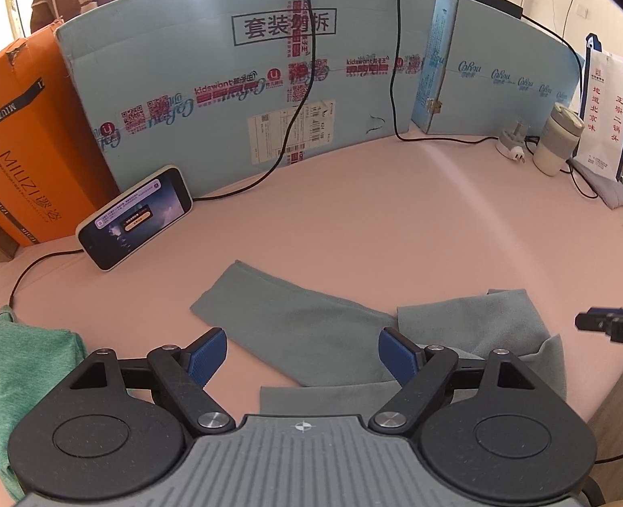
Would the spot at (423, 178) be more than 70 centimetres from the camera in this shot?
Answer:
No
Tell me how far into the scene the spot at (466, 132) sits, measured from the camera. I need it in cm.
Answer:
The spot at (466, 132) sits about 51.3 centimetres away.
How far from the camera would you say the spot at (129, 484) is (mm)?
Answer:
It's about 34 millimetres away.
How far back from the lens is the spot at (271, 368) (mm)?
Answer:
I'd say 257 millimetres.
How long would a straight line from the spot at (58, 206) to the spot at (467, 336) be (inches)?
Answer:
Estimated: 19.8 inches.
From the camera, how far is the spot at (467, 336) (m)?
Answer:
Roughly 0.264 metres.
